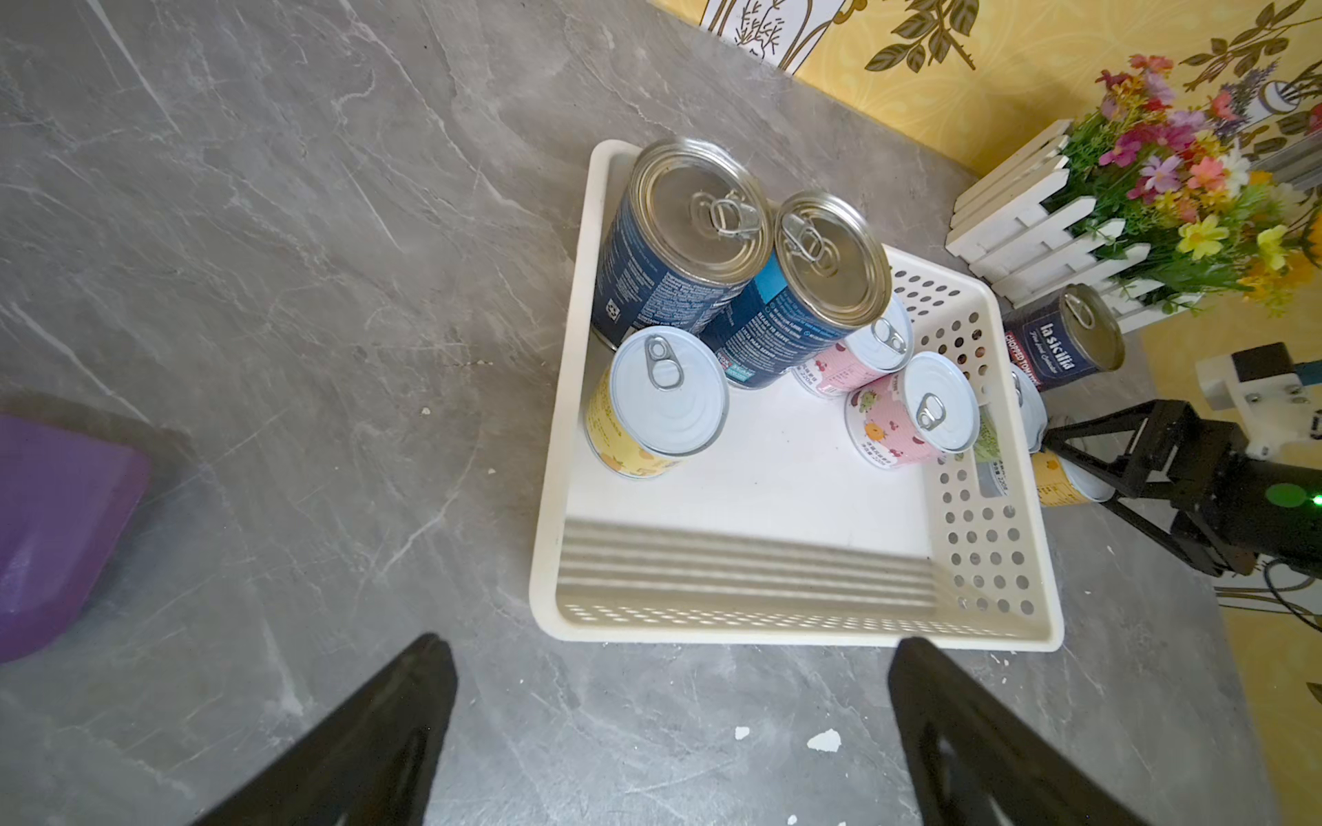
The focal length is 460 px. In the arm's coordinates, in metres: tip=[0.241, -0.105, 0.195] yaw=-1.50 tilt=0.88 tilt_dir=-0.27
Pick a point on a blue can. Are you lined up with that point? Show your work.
Blue can: pixel (686, 248)
Spot straight below the gripper: (565, 619)
Offset right in the picture ≈ 0.046 m
Offset up in the picture ≈ 0.166 m
Picture right, in the arm's axes = (cos(yaw), sin(yaw)) = (cos(-1.50), sin(-1.50)) = (0.071, -0.997)
Picture up, in the arm's axes = (-sin(yaw), cos(yaw)) = (0.997, 0.071)
Move = offset right * picture right + offset up * picture up = 0.046 * (0.071, -0.997) + 0.166 * (0.997, 0.071) = (0.169, -0.034) m
Goal = tip + move = (0.241, -0.105) + (0.169, -0.034) = (0.410, -0.139) m
Distance to move = sqrt(0.169^2 + (-0.034)^2) = 0.172 m
Lined up (within 0.02 m)? 0.172 >= 0.02, so no
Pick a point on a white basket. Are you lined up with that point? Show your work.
White basket: pixel (746, 548)
Spot straight below the gripper: (565, 619)
Offset right in the picture ≈ 0.139 m
Offset up in the picture ≈ 0.033 m
Picture right, in the arm's axes = (cos(yaw), sin(yaw)) = (cos(-1.50), sin(-1.50)) = (0.071, -0.997)
Picture up, in the arm's axes = (-sin(yaw), cos(yaw)) = (0.997, 0.071)
Move = offset right * picture right + offset up * picture up = 0.139 * (0.071, -0.997) + 0.033 * (0.997, 0.071) = (0.043, -0.136) m
Goal = tip + move = (0.241, -0.105) + (0.043, -0.136) = (0.284, -0.241) m
Distance to move = sqrt(0.043^2 + (-0.136)^2) = 0.143 m
Lined up (within 0.02 m)? 0.143 >= 0.02, so no
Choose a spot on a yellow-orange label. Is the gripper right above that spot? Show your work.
Yellow-orange label: pixel (1057, 491)
Spot straight below the gripper: (565, 619)
Offset right in the picture ≈ 0.414 m
Offset up in the picture ≈ 0.078 m
Picture right, in the arm's axes = (cos(yaw), sin(yaw)) = (cos(-1.50), sin(-1.50)) = (0.071, -0.997)
Picture up, in the arm's axes = (-sin(yaw), cos(yaw)) = (0.997, 0.071)
Move = offset right * picture right + offset up * picture up = 0.414 * (0.071, -0.997) + 0.078 * (0.997, 0.071) = (0.107, -0.407) m
Goal = tip + move = (0.241, -0.105) + (0.107, -0.407) = (0.348, -0.512) m
Distance to move = sqrt(0.107^2 + (-0.407)^2) = 0.421 m
Lined up (within 0.02 m)? 0.421 >= 0.02, so no
